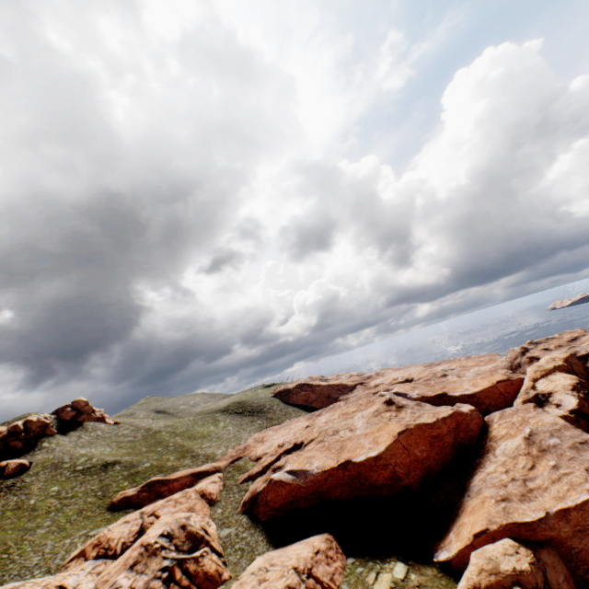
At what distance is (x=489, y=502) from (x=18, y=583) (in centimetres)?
4867

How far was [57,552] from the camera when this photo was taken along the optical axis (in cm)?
3800

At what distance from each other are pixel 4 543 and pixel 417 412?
66.3 meters

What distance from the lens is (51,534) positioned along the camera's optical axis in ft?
136

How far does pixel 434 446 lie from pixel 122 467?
57594 mm

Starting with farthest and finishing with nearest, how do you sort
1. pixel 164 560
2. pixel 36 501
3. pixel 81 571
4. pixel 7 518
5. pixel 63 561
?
pixel 36 501 > pixel 7 518 > pixel 63 561 > pixel 81 571 > pixel 164 560

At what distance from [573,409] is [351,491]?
39.7 meters

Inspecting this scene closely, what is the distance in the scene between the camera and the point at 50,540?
40094mm

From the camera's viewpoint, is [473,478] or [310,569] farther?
[473,478]

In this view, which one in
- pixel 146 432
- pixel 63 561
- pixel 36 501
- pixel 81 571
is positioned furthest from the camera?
pixel 146 432

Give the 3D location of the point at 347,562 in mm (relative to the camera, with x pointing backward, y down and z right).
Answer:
(-33312, 30346, 5986)

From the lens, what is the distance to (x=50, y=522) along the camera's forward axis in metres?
44.0

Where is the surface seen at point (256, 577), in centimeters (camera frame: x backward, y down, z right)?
(-2955, 2839, -383)

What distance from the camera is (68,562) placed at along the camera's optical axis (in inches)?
1414

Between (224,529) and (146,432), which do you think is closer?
(224,529)

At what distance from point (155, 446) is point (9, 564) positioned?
3037 cm

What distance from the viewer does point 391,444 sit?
4250cm

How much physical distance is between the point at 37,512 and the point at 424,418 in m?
64.9

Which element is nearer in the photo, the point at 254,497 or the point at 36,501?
the point at 254,497

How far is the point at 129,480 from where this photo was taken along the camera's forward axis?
53906 millimetres

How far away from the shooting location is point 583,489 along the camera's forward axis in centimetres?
2809

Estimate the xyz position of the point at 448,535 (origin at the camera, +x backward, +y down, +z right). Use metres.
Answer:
(-33.94, 27.73, 17.76)

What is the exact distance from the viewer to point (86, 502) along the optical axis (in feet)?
159
